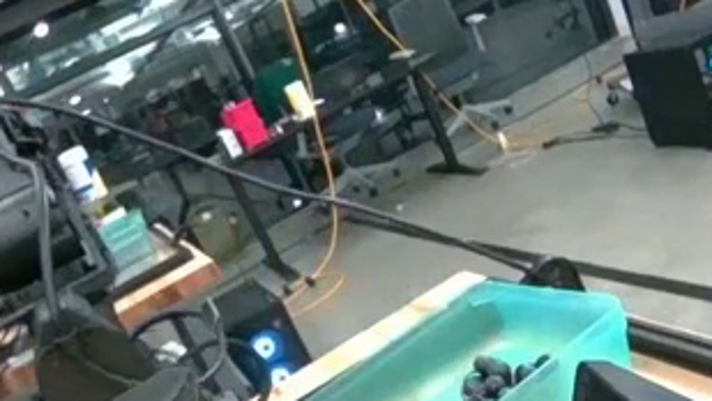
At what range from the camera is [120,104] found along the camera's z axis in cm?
480.3

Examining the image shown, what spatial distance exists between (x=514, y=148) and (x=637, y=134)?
93.6cm

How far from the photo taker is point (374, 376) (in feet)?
2.179

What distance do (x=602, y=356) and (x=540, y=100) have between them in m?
5.016

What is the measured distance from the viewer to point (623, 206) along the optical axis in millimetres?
3239

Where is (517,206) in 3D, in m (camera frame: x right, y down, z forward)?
(0.810, 0.037, 3.837)

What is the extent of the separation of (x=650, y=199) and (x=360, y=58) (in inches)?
92.33

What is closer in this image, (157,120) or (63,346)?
(63,346)

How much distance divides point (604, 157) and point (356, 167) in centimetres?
174.9

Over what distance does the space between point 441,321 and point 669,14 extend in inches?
135.95

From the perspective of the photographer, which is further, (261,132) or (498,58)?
(498,58)

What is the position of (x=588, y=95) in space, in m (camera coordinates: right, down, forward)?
(1.552, -0.689, 5.165)

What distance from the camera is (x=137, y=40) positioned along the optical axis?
4781mm

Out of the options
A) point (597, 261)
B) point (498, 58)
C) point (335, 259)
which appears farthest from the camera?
point (498, 58)

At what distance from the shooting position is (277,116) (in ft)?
15.686

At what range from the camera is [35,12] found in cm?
463.9

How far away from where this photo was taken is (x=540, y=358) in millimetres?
630

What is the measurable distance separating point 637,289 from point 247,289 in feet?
4.422

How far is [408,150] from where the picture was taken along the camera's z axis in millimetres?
5251

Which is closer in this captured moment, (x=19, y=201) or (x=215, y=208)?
(x=19, y=201)

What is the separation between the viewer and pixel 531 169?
4310mm

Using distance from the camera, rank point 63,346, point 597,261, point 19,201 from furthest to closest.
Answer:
point 597,261
point 19,201
point 63,346

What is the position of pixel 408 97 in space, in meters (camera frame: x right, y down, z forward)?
(0.343, -0.662, 5.048)
